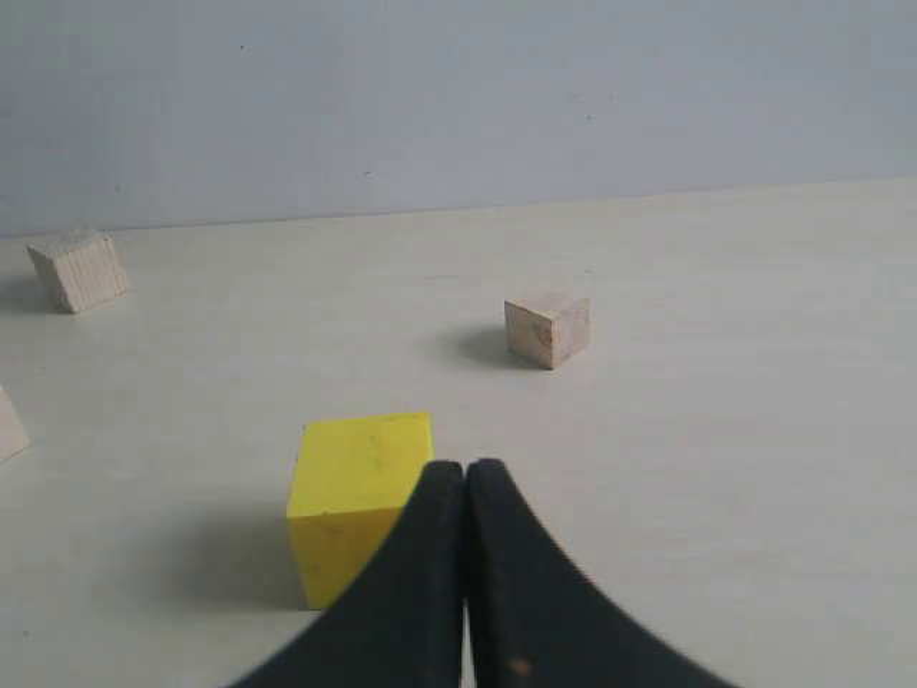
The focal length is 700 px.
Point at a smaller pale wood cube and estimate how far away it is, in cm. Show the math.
Position in the image: (546, 321)
Edges: (506, 328), (589, 328)
Apparent size = 589 - 506 = 83 px
True size ~ 5.5 cm
Depth = focal length * true size / apparent size = 700 * 5.5 / 83 = 46.4 cm
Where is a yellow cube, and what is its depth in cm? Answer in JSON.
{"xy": [361, 465], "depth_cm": 31.0}
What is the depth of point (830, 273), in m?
0.531
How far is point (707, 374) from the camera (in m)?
0.439
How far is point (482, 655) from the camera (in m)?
0.090
